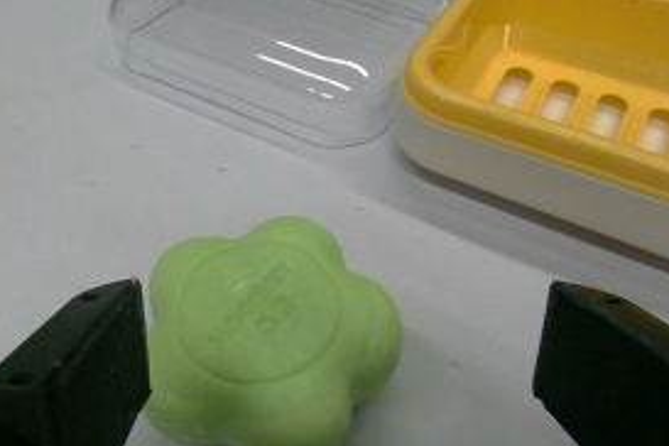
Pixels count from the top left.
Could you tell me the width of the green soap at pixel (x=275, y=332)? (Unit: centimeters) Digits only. 6.0
